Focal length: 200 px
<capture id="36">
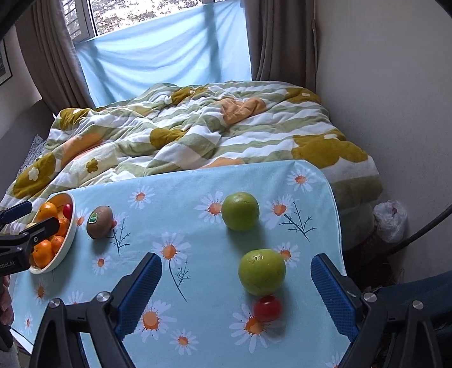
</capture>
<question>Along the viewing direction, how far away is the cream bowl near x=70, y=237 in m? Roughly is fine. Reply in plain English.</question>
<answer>0.27 m.</answer>
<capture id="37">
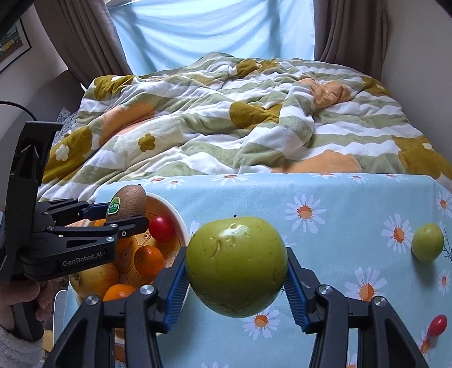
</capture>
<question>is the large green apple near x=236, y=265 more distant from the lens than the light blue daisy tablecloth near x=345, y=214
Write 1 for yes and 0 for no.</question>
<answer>0</answer>
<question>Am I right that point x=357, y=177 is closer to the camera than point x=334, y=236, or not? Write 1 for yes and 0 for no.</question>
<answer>0</answer>
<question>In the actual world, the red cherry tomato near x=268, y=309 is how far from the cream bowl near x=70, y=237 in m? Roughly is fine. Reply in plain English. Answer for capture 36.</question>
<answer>It comes to 0.35 m.</answer>
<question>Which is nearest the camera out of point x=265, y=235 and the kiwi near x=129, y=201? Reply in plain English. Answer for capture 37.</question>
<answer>Point x=265, y=235 is in front.</answer>
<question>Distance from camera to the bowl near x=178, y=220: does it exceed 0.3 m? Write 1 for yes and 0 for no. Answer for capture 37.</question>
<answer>0</answer>
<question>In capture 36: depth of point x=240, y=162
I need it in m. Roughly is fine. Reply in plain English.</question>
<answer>The camera is 0.58 m from point x=240, y=162.</answer>
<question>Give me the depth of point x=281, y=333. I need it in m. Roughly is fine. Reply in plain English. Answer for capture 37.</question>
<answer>0.16 m from the camera.</answer>
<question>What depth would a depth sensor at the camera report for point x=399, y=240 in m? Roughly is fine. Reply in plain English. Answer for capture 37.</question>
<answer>The depth is 0.18 m.</answer>
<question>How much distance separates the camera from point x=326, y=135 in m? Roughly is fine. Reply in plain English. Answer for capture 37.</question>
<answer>Approximately 0.56 m.</answer>
